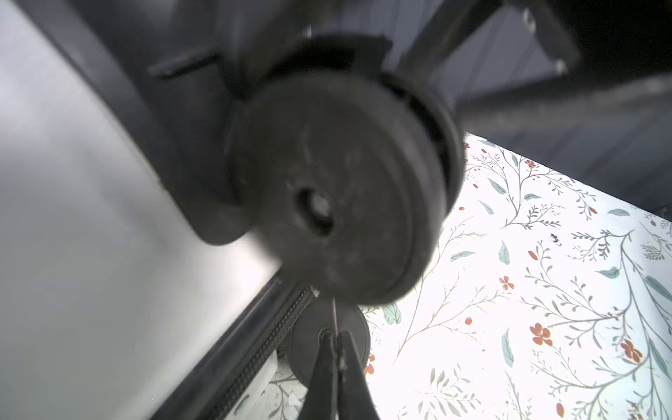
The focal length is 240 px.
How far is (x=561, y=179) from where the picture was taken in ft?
1.11

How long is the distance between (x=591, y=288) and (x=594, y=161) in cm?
23.8

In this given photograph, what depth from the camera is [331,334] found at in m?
0.09

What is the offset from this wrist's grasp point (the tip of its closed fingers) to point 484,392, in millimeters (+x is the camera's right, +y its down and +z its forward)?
(116, 82, 89)

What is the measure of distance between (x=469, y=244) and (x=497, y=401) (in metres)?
0.13

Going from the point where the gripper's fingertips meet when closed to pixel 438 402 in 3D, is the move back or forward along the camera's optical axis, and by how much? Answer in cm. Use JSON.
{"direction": "forward", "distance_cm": 8.4}

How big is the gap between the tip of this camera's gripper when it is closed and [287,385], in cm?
11.6

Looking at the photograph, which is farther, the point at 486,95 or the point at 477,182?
the point at 477,182

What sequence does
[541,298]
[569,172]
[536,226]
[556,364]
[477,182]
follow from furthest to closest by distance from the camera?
[569,172]
[477,182]
[536,226]
[541,298]
[556,364]

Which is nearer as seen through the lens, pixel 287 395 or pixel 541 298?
pixel 287 395

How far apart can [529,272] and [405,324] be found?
15.1 centimetres

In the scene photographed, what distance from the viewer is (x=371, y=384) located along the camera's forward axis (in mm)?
181

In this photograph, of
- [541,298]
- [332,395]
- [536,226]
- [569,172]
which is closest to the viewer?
[332,395]

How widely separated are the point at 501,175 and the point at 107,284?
406 mm

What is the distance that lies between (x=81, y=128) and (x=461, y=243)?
293mm

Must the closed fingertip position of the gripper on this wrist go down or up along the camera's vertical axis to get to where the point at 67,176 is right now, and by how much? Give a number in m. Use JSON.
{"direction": "up", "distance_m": 0.058}

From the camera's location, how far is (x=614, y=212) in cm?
30.5

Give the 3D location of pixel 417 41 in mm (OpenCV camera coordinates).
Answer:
(29, -56, 83)

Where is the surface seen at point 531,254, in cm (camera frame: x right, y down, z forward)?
(21.5, 4.6, 26.0)

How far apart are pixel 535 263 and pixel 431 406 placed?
184 millimetres

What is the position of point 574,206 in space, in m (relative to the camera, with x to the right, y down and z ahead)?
(0.312, -0.005, 0.308)

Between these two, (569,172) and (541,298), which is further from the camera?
(569,172)

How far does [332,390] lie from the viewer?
6.6 centimetres

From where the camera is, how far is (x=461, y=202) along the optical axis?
0.30m

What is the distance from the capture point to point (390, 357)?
0.633ft

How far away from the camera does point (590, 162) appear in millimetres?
368

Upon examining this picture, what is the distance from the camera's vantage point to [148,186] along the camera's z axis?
61 millimetres
